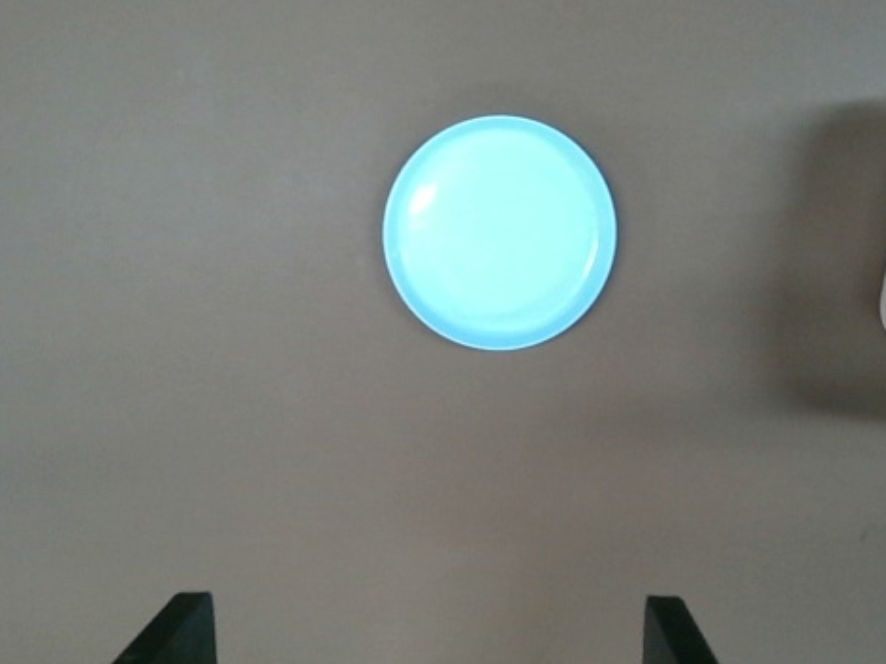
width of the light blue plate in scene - 18.7 cm
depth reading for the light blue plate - 59.6 cm
